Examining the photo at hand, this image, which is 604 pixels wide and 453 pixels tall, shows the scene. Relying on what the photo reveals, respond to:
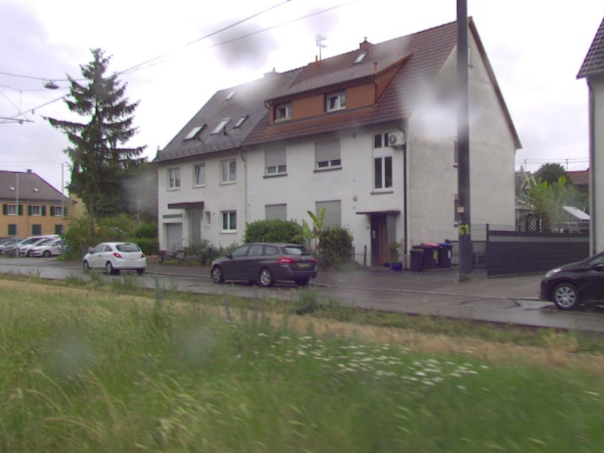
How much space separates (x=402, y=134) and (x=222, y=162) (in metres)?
13.1

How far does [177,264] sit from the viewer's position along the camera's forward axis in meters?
32.7

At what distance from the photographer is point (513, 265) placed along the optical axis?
70.8ft

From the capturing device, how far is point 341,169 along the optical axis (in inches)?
1084

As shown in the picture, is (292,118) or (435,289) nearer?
(435,289)

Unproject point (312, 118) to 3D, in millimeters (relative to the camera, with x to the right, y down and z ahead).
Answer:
(591, -5374, 29922)

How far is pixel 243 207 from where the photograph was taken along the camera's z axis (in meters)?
32.8

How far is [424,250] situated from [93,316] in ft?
56.7

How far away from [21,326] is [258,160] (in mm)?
24087

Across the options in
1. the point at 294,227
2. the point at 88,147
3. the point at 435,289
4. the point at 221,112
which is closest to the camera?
the point at 435,289

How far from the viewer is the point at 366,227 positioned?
87.0 ft

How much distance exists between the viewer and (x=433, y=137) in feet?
85.5

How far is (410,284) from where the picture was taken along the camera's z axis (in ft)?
66.1

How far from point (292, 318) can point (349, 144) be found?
56.9 feet

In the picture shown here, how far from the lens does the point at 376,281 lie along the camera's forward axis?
21430 mm

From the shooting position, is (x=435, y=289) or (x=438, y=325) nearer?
(x=438, y=325)

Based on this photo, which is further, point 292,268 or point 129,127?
point 129,127

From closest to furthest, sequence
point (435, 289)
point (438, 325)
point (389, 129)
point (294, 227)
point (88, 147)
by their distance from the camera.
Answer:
point (438, 325) < point (435, 289) < point (389, 129) < point (294, 227) < point (88, 147)

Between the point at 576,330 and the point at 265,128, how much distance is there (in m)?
26.4

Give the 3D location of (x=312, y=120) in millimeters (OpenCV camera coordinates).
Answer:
(566, -5300, 29952)

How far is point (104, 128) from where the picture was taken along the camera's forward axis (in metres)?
44.3

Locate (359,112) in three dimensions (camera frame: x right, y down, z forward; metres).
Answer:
(2.75, -5.26, 27.58)

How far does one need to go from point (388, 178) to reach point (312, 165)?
387 cm
